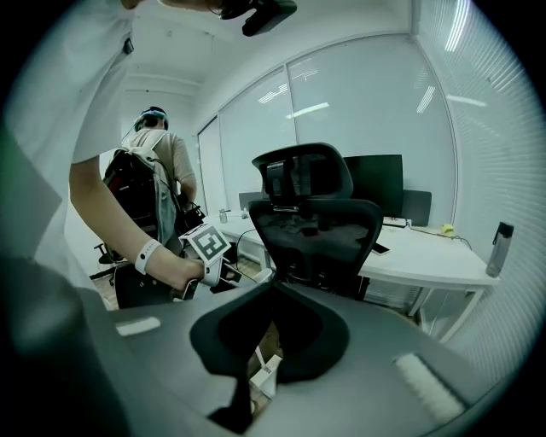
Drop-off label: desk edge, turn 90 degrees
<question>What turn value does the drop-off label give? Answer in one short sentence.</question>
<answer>The label gives a turn of 90 degrees.</answer>
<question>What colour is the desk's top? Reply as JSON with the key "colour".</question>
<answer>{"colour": "white"}</answer>
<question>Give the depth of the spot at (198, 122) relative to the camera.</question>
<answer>2.07m.</answer>
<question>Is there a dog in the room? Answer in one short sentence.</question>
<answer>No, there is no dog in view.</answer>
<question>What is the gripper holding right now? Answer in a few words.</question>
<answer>Nothing, it's empty.</answer>
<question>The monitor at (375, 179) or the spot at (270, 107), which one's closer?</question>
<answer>The monitor at (375, 179).</answer>
